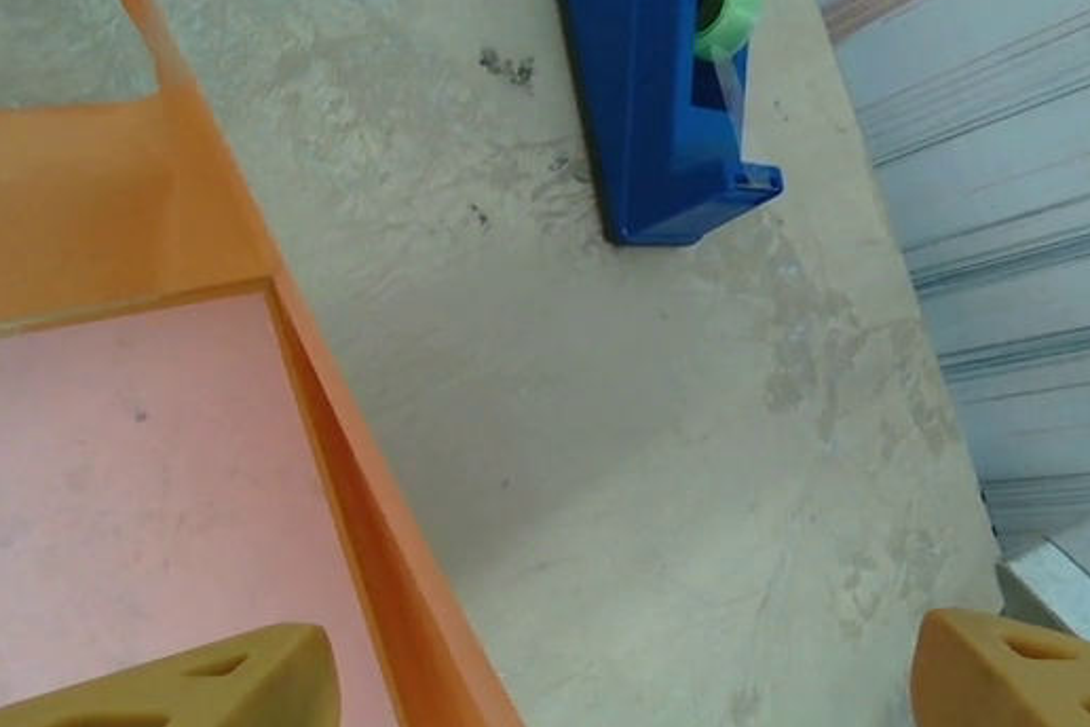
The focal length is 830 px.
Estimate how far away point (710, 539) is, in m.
0.393
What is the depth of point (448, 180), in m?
0.323
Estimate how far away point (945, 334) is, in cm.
67.7
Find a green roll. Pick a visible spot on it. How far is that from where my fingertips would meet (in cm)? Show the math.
Where the fingertips would meet: at (617, 650), depth ≈ 9.4 cm
Green roll: at (729, 15), depth ≈ 35.5 cm
Ahead = object depth − fingertip depth = 35.5 − 9.4 = 26.1 cm
Right of the fingertips ≈ 5.1 cm
Down from the fingertips ≈ -17.9 cm
Total distance = √(ahead² + right² + down²) = √(26.1² + 5.1² + (-17.9)²) = 32.1 cm
